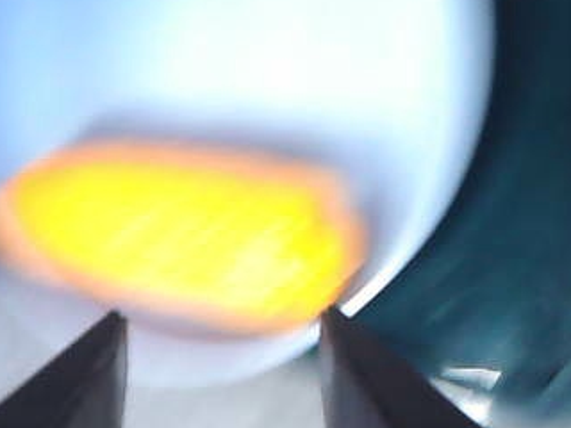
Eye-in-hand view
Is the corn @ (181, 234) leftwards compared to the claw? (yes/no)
yes

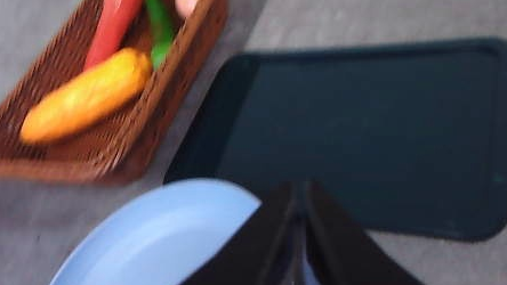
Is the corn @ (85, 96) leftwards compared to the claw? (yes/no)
yes

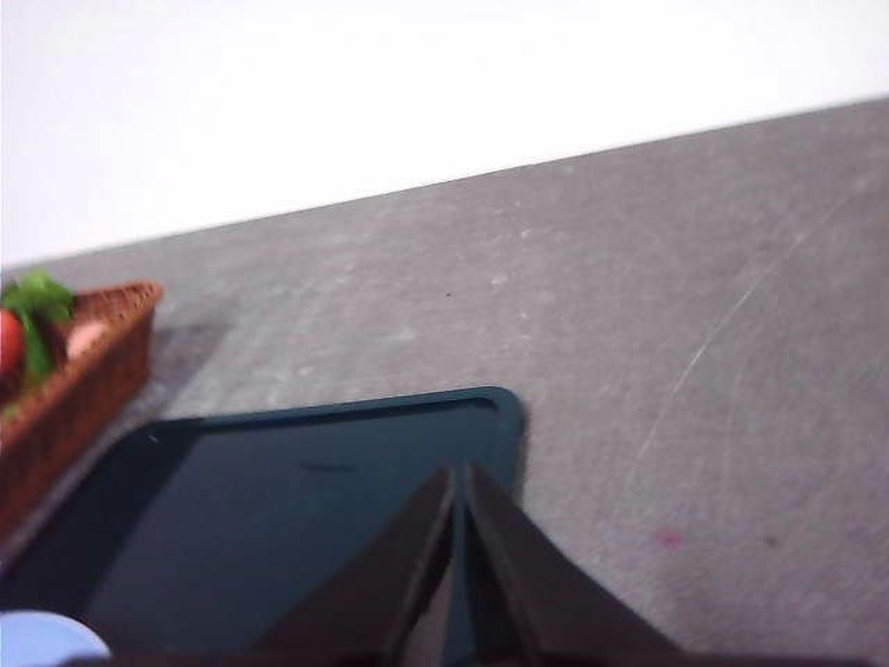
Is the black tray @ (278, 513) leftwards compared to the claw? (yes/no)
yes

